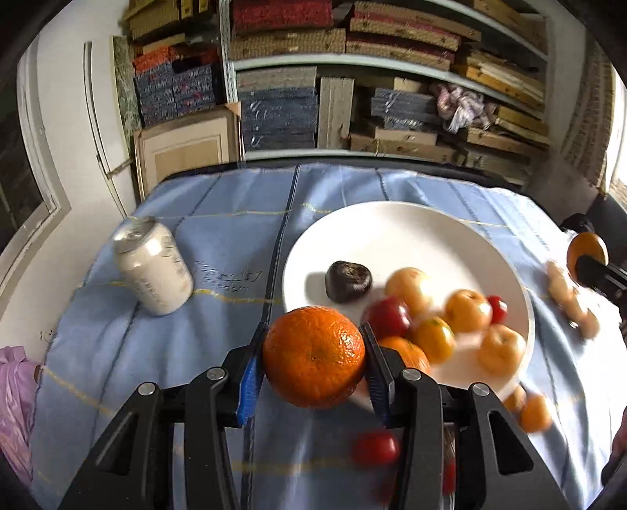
What's the 3D distance the dark fruit @ column 347, row 280 to the orange @ column 314, row 351 (mm)? Digits only. 133
How much jaw opening does the dark fruit @ column 347, row 280 require (mm)? Digits only. 43
Which is at less depth: the orange @ column 314, row 351 or the white oval plate? orange
What is the distance between the camera and the pale drink can (mm)? Digits only. 180
